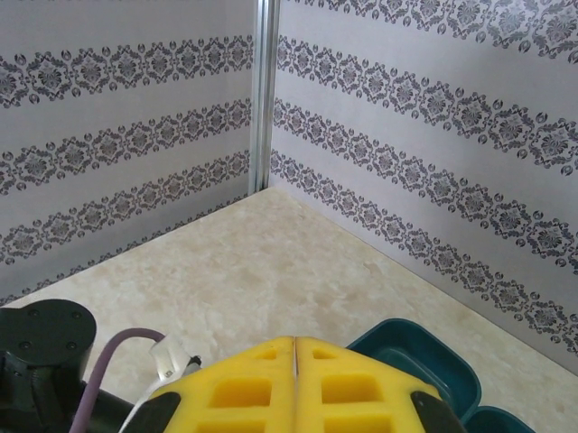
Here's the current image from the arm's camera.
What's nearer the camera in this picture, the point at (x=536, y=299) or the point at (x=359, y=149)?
the point at (x=536, y=299)
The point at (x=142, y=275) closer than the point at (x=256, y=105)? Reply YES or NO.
YES
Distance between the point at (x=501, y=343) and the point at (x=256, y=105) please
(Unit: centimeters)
70.5 centimeters
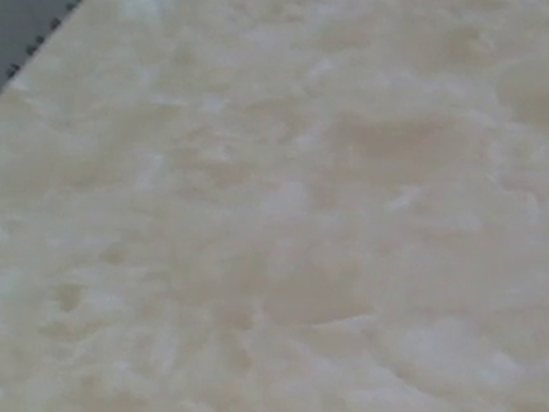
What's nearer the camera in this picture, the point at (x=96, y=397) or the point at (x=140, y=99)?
the point at (x=96, y=397)
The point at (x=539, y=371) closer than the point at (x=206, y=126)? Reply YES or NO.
YES
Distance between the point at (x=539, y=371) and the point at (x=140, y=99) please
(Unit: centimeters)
23.7 centimeters
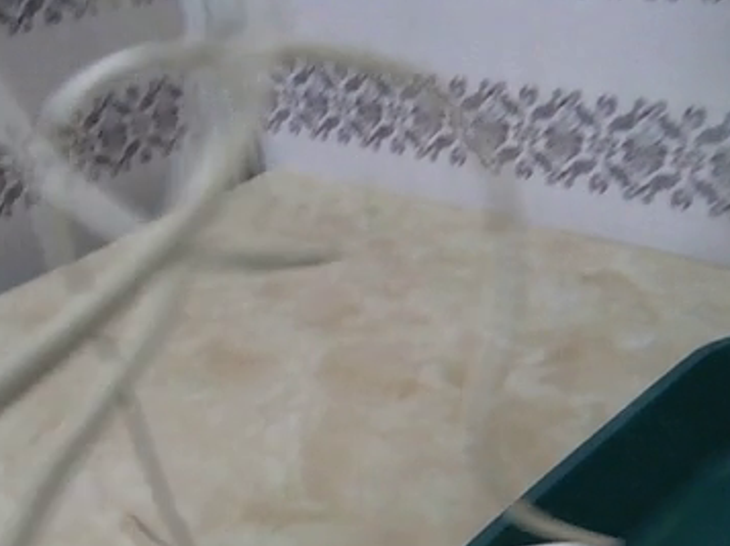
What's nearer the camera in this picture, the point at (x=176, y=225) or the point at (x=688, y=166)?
the point at (x=688, y=166)
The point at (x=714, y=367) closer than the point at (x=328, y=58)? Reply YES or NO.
YES
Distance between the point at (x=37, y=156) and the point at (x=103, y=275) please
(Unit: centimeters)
12.5 centimeters
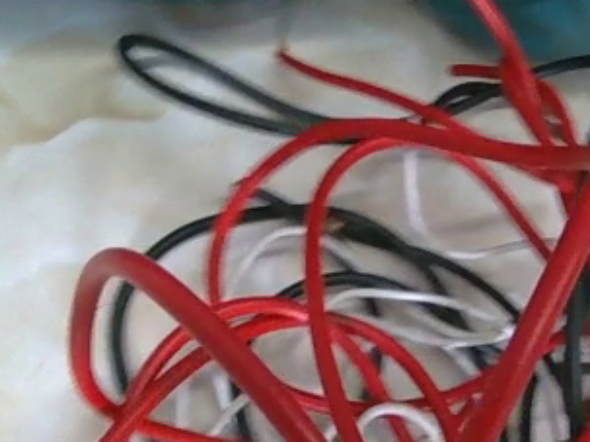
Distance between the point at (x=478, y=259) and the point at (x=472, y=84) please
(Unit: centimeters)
5.4 centimeters
